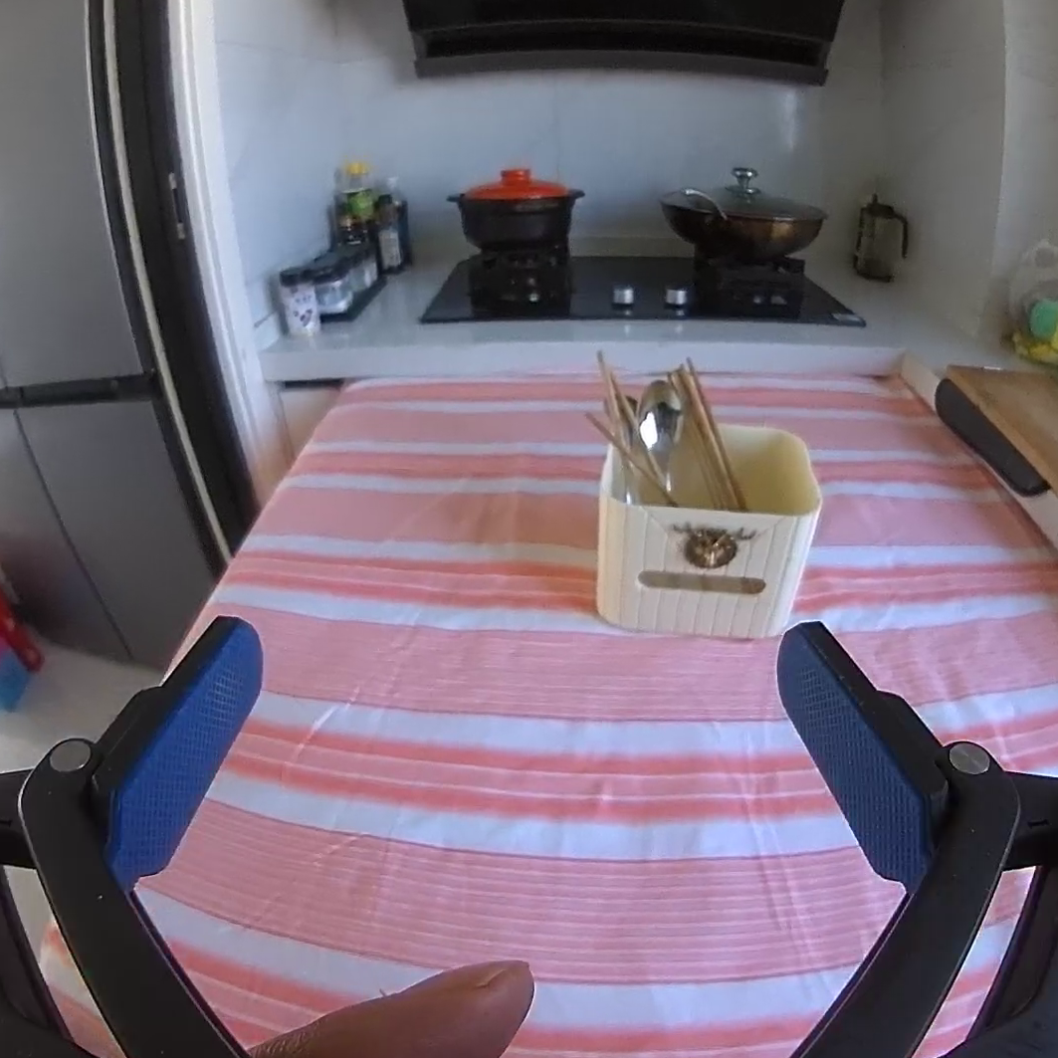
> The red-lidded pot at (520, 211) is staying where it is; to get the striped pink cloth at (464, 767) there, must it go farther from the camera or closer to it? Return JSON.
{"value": "farther"}
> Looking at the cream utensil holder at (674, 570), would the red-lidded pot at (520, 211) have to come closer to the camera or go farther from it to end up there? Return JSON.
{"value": "closer"}
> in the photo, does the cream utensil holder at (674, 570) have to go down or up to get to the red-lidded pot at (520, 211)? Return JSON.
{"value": "up"}
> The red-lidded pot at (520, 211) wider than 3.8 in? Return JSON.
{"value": true}
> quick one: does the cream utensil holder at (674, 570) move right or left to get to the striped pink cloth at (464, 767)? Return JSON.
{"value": "left"}
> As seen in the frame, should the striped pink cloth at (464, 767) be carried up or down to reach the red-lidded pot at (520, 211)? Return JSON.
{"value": "up"}
